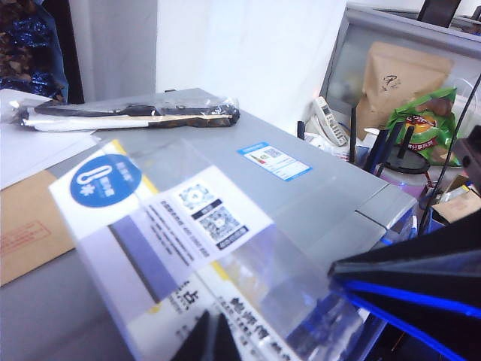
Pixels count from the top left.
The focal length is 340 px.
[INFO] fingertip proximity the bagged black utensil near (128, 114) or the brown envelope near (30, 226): The brown envelope.
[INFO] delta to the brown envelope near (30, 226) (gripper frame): 0.122 m left, 0.044 m down, 0.101 m forward.
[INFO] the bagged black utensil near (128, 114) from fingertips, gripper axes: 0.110 m left, 0.027 m down, 0.262 m forward.
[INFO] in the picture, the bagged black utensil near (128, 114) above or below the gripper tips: Above.
